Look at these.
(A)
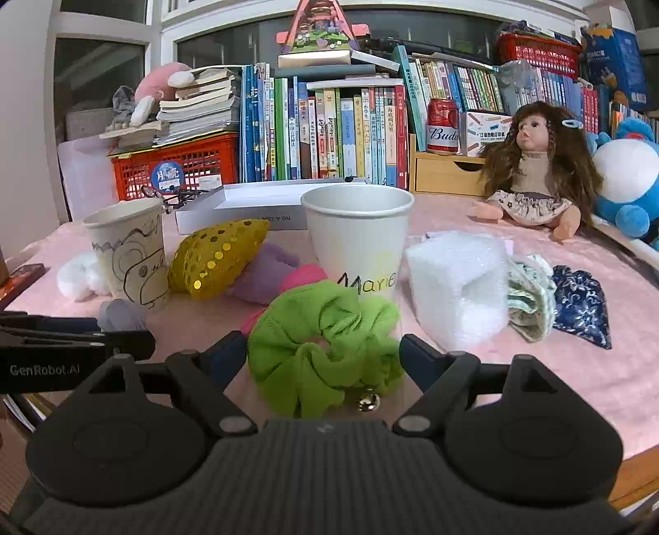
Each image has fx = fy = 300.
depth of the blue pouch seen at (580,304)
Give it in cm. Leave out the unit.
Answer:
17.8
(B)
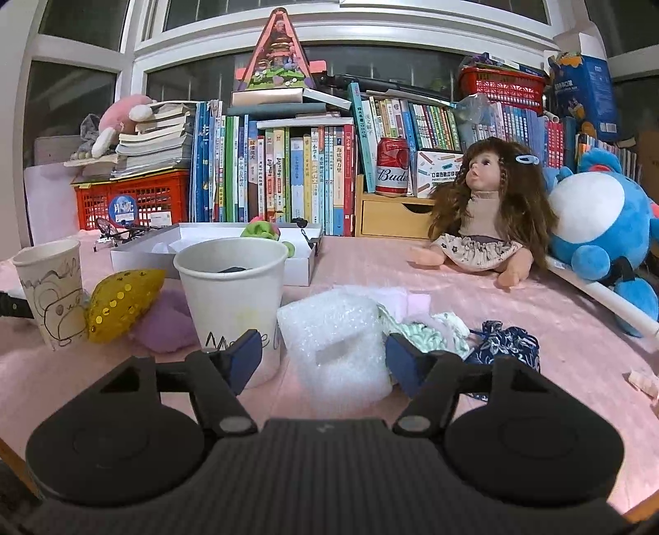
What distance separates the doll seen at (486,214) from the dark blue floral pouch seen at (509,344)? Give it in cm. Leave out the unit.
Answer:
29.0
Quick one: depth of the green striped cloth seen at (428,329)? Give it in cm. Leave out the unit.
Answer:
18.9
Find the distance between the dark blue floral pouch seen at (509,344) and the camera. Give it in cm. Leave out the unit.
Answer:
19.5
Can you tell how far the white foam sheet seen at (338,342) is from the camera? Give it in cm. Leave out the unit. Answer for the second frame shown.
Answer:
15.1
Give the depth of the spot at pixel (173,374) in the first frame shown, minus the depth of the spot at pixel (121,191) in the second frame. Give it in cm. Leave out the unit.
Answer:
-54.5
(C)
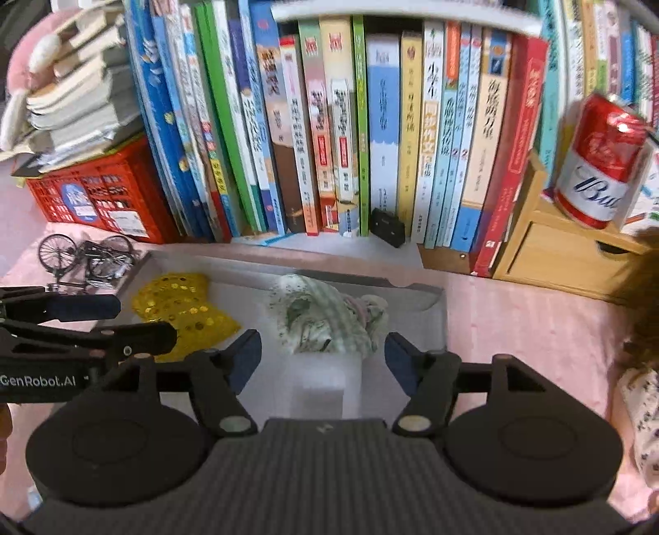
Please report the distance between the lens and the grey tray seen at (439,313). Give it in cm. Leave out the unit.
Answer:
23.6
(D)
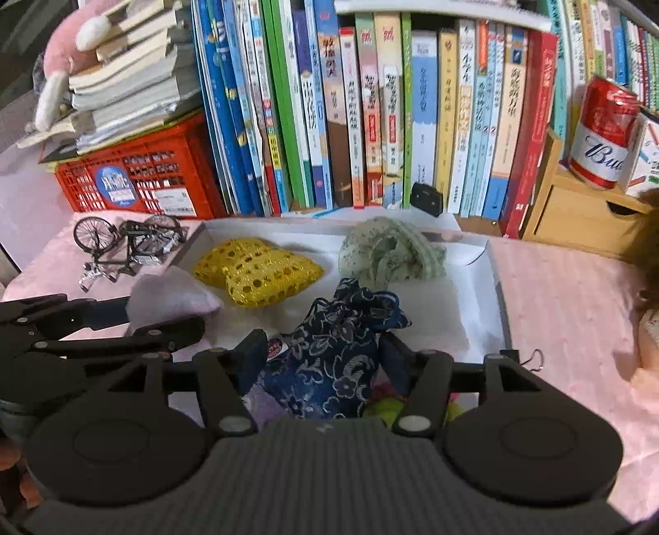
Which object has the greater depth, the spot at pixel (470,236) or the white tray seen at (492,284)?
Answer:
spot at pixel (470,236)
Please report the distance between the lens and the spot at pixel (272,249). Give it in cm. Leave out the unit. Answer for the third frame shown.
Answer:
34.1
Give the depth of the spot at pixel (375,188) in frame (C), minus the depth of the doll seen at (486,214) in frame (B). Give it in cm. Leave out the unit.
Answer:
-12.2
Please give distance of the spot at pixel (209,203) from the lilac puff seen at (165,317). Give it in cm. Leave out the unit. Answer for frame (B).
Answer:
46.5
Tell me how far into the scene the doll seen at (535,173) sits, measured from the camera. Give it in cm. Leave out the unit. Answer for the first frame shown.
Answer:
40.5
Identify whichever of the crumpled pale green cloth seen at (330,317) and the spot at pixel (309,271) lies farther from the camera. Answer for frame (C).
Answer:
spot at pixel (309,271)
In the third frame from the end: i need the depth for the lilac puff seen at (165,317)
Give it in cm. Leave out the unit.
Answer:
22.5
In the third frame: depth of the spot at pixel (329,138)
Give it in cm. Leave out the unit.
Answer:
26.8
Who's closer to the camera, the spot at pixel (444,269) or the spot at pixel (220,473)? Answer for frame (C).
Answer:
spot at pixel (220,473)
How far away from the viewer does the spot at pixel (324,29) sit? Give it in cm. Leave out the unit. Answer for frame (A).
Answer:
57.8
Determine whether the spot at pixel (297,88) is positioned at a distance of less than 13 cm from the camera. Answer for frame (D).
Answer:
no
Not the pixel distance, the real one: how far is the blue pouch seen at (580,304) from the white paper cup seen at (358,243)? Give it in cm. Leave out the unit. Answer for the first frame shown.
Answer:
18.7
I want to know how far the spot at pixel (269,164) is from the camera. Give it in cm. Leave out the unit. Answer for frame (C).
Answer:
29.2
